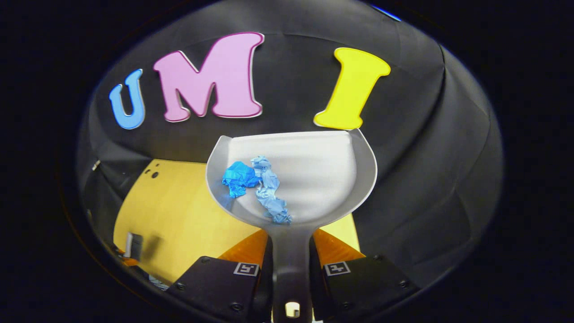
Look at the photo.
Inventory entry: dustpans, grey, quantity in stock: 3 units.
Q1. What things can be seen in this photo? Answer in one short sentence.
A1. There are three large letters, a grey dustpan, crumpled blue pieces, black fabric and a pale wooden-looking surface.

Q2. Verify: the spot at [179, 211] has smaller depth from the camera than the grey dustpan at [314, 170].
A2. No

Q3. Which is at a greater distance from the camera, pixel [373, 213] or pixel [317, 192]?
A3. pixel [373, 213]

Q4. Based on this photo, what's the distance between pixel [222, 224] and pixel [373, 213]? (Unit: centimetres) Digits only.
A4. 51.9

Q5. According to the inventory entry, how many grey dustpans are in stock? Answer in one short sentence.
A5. There are 3 units in stock.

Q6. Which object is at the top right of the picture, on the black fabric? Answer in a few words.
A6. A yellow letter I.

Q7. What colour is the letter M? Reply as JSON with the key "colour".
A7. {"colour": "pink"}

Q8. Say how far the grey dustpan at [314, 170] is from the spot at [179, 211]. (Unit: centimetres) Digits only.
A8. 48.3

